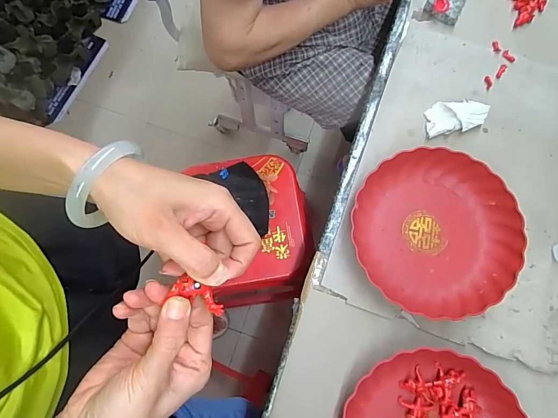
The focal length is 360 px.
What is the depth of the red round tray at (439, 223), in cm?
52.9
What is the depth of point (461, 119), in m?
0.57
